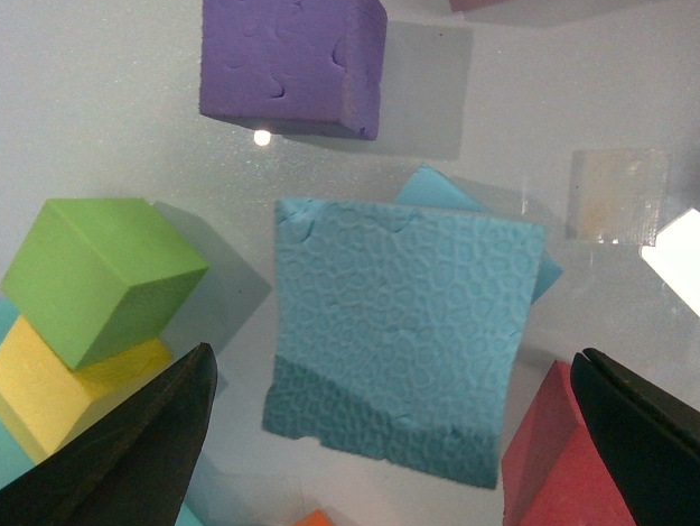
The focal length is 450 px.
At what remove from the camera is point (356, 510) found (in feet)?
0.803

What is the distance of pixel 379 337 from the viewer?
102 mm

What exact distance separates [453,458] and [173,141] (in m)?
0.226

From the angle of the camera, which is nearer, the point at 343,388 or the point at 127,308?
the point at 343,388

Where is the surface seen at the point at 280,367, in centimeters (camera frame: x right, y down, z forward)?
(-1.7, 2.5, 10.8)

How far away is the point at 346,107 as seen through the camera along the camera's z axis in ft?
0.528

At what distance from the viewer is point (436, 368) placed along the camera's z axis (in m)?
0.099

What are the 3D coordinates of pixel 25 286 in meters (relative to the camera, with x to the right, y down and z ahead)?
(-0.155, 0.011, 0.211)

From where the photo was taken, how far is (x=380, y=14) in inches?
7.39

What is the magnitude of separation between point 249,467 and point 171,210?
0.157 metres

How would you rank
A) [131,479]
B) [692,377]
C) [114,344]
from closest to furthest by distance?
[131,479] < [692,377] < [114,344]

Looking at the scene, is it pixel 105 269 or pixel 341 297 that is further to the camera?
pixel 105 269

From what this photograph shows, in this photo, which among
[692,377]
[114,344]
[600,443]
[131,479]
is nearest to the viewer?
[131,479]

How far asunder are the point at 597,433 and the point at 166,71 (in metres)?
0.261

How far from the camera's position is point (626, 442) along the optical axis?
0.273 feet

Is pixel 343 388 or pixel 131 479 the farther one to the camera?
pixel 343 388

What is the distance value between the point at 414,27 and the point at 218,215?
13.9 centimetres

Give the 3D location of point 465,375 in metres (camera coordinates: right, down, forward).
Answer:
(0.025, 0.025, 0.097)

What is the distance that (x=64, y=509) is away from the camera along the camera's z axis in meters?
0.057

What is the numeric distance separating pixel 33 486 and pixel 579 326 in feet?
0.671

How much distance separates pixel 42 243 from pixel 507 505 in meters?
0.233

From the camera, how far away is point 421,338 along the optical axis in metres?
0.100

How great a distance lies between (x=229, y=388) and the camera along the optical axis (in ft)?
0.856
